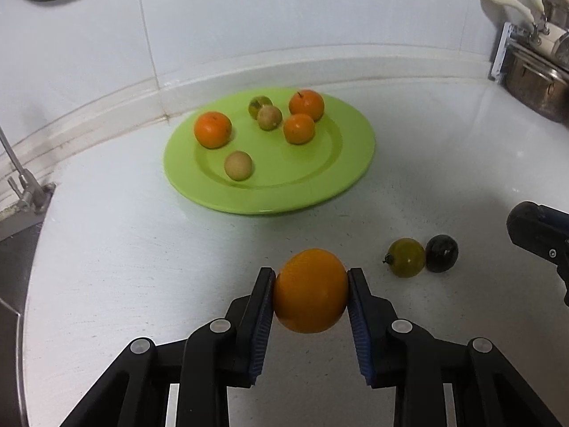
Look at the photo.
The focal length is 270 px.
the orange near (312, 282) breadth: 29 millimeters
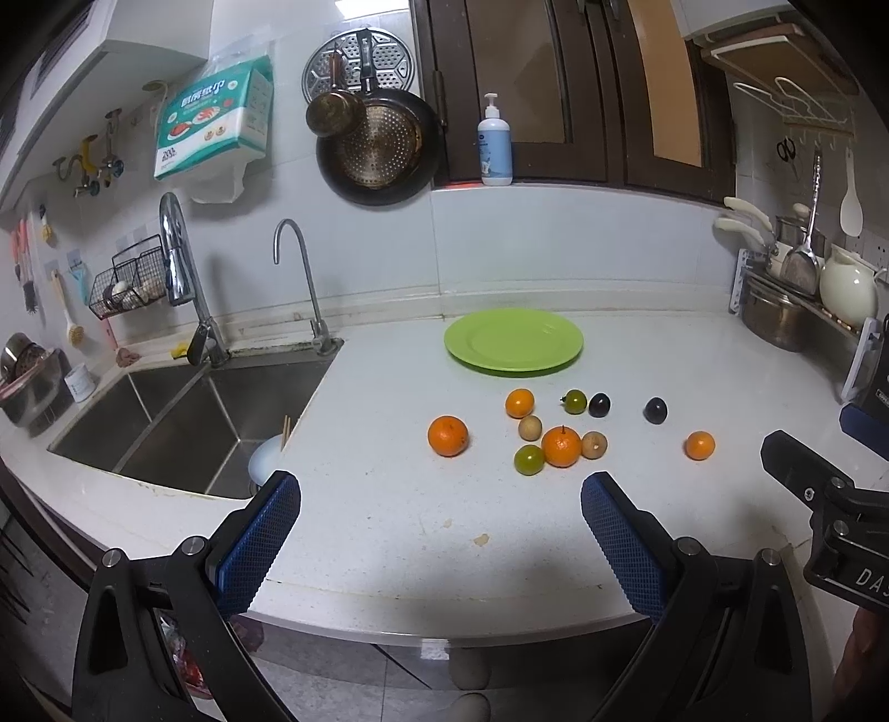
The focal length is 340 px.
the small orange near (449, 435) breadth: 41 millimeters
